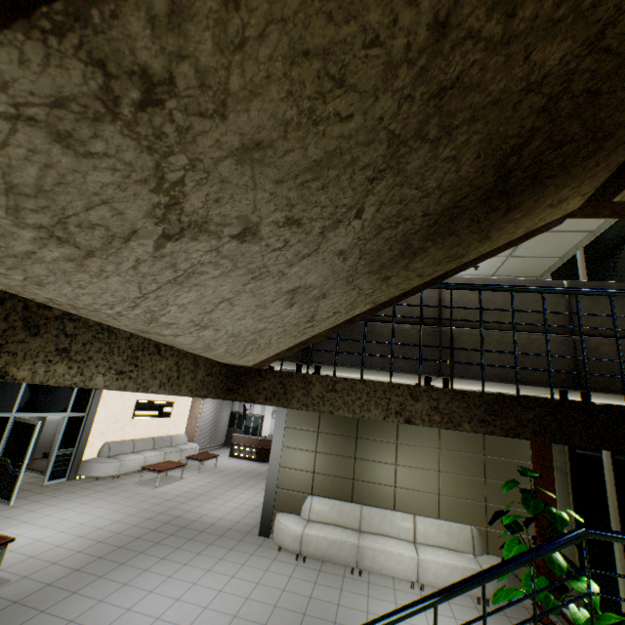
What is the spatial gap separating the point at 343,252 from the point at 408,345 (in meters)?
1.54

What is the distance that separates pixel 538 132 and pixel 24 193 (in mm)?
1822

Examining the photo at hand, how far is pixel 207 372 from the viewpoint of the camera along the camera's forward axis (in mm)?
2408

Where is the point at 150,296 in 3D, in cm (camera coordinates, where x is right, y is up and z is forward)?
(-64, 6, 124)

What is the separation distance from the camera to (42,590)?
4859mm

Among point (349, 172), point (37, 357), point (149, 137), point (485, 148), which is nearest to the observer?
point (149, 137)

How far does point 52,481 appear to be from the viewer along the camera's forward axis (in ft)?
31.3

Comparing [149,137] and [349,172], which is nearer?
[149,137]

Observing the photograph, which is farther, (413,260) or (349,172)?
(413,260)

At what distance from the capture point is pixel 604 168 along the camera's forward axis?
200 centimetres

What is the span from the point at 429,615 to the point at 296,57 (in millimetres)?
7827

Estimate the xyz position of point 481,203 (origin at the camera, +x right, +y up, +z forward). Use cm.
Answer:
(94, 60, 172)

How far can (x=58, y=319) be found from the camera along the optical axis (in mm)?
1271

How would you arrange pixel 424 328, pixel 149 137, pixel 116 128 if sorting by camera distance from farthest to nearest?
pixel 424 328 > pixel 149 137 > pixel 116 128

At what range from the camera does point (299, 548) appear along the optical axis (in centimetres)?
680

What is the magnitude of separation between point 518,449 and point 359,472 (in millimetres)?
3741

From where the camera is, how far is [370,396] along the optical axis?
248 centimetres

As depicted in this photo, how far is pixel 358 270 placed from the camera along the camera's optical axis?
72.0 inches

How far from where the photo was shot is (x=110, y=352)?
1.53 metres

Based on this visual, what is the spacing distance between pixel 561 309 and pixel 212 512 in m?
9.79

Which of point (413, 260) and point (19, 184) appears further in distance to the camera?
point (413, 260)

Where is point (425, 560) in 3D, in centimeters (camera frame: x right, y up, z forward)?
(228, -500, 631)

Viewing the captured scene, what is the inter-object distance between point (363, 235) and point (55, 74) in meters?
1.18
